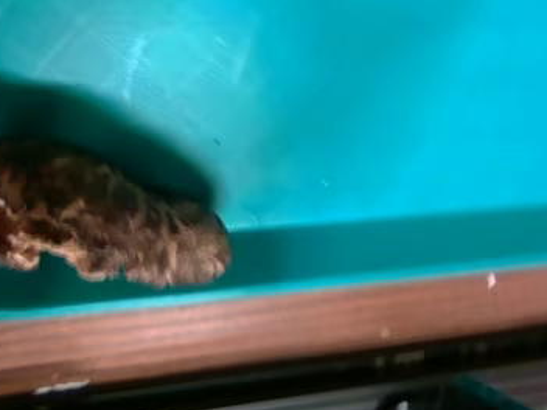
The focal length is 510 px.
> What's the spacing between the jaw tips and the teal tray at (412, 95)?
9.0 centimeters
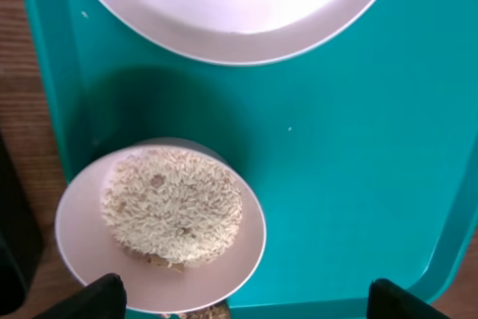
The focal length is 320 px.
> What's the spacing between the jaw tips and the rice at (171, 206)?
12.6 centimeters
